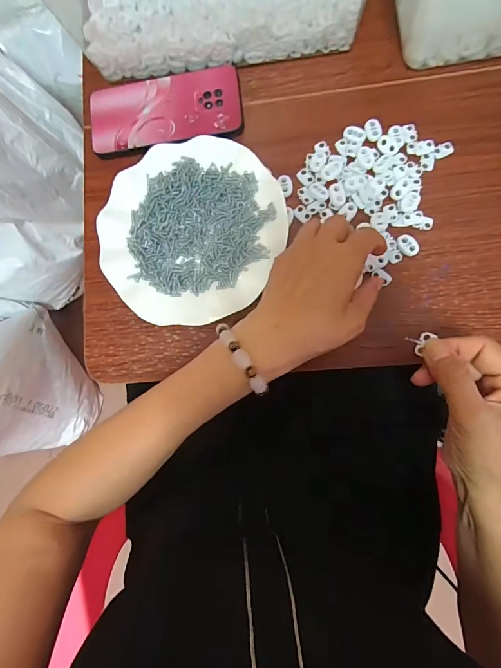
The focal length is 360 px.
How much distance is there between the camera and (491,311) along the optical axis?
337mm

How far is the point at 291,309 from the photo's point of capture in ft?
0.822

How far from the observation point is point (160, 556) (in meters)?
0.368

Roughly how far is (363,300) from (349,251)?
4.7 cm

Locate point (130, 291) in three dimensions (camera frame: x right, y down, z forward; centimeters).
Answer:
(-11.9, -4.2, 35.6)

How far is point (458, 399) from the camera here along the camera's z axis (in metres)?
0.248

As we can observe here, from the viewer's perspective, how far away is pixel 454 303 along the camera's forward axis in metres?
0.340

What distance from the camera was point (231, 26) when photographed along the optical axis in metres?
0.355

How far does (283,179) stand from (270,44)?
0.138 m

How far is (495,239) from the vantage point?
0.343 meters

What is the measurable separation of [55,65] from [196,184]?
48.4 cm

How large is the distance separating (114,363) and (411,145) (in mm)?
371

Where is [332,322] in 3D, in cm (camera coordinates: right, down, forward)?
(5.8, -0.8, 25.5)

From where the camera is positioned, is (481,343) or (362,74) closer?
(481,343)

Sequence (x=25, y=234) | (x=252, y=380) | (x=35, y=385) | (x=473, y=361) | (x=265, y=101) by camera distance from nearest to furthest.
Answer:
1. (x=252, y=380)
2. (x=473, y=361)
3. (x=265, y=101)
4. (x=25, y=234)
5. (x=35, y=385)

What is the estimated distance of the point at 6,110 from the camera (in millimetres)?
558

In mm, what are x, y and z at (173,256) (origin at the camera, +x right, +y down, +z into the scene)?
(-78, -79, 368)

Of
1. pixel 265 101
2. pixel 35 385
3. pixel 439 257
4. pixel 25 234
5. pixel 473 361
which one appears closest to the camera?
pixel 473 361

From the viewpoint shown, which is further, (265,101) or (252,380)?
(265,101)

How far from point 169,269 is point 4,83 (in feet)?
1.605

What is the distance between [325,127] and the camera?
0.377 metres

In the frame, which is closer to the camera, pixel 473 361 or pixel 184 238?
pixel 473 361

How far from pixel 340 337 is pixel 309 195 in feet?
0.576
